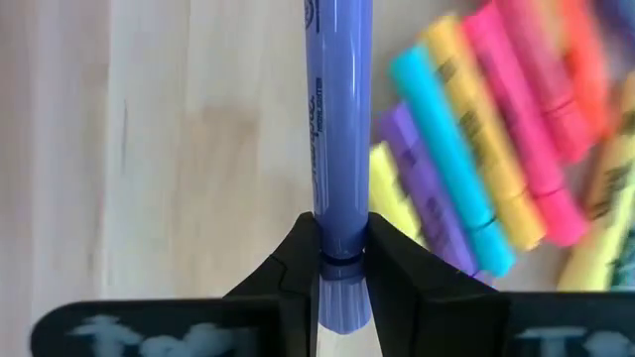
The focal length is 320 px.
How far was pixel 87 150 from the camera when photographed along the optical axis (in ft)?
0.603

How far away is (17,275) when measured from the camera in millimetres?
192

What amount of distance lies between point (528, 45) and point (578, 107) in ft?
0.126

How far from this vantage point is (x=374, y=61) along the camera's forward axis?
16.9cm

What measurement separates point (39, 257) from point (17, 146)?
0.219 ft

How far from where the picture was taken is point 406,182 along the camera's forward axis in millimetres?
160

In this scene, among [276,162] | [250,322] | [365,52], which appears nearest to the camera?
[250,322]

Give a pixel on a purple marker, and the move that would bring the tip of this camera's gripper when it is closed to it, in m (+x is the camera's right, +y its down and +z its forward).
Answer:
(337, 118), offset (-0.005, -0.034, -0.025)

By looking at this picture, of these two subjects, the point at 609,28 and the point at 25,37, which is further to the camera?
the point at 25,37

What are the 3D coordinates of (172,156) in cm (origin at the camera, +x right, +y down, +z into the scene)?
(-8.0, -1.1, 18.0)

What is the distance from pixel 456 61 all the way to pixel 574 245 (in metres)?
0.110

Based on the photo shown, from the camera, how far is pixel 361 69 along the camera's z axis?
8.2cm

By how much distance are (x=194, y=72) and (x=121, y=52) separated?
0.044m

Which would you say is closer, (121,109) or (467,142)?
(467,142)

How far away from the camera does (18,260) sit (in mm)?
191

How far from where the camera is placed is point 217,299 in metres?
0.036

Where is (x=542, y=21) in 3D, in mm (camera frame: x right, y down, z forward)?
(106, -72, 149)

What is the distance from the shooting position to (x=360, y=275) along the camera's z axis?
0.096 meters
